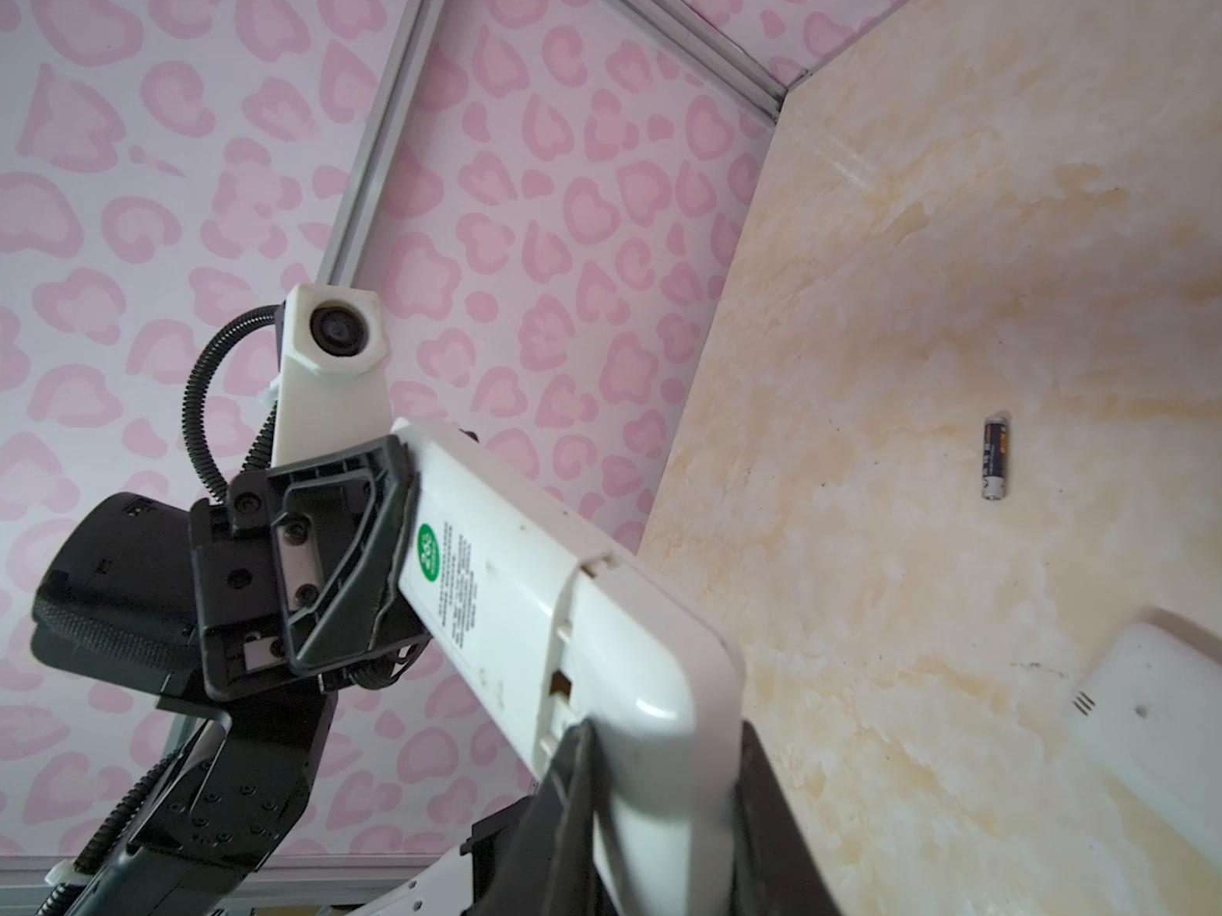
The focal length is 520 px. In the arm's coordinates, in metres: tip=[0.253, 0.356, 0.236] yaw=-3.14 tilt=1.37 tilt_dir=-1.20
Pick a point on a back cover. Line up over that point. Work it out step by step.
Back cover: at (638, 636)
Going straight down, the gripper lands at: (1182, 820)
Gap right in the image ≈ 0.017 m, after correcting for the viewing angle (in raw pixels, the point is left of the landing spot)
Gap up in the image ≈ 0.013 m
Image right, in the arm's axes = (cos(yaw), sin(yaw)) = (cos(-3.14), sin(-3.14)) = (-1.000, -0.002)
Image up, in the arm's axes = (-sin(yaw), cos(yaw)) = (0.002, -1.000)
Move = gap right × image right + gap up × image up = 0.017 × (-1.000, -0.002) + 0.013 × (0.002, -1.000) = (-0.017, -0.013) m
Goal = tip + move = (0.253, 0.356) + (-0.017, -0.013) = (0.236, 0.343) m
Distance to move = √((-0.017)² + (-0.013)²) = 0.021 m
Lined up before the move (within 0.02 m)? 0.021 ≥ 0.02, so no
